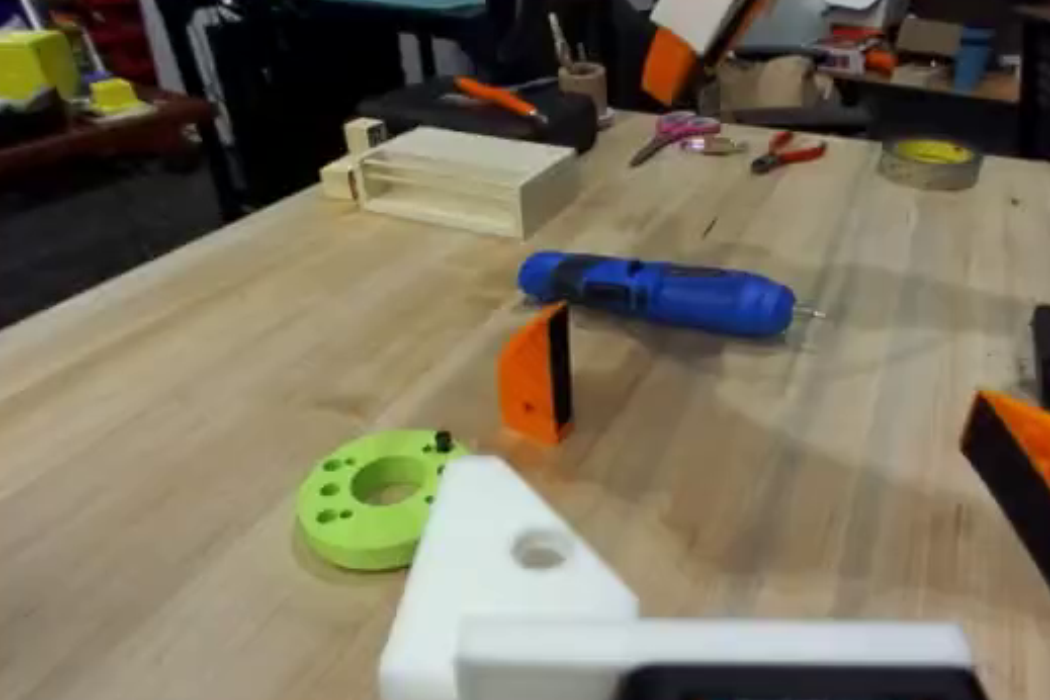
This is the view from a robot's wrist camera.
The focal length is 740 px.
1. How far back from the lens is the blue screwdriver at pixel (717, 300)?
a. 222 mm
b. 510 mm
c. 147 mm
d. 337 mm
b. 510 mm
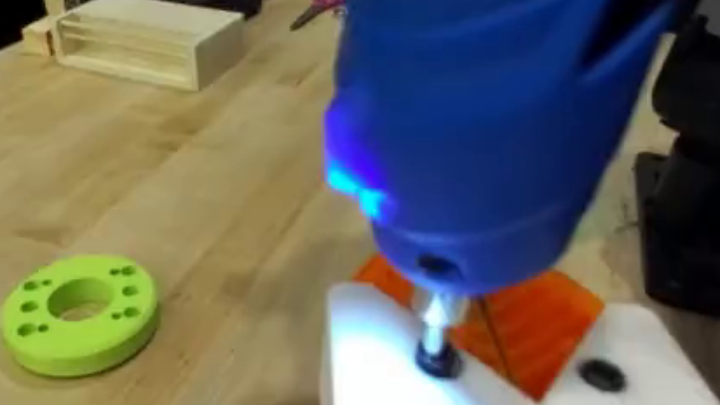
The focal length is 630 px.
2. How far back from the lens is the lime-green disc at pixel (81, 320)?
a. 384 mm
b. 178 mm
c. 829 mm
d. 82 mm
a. 384 mm
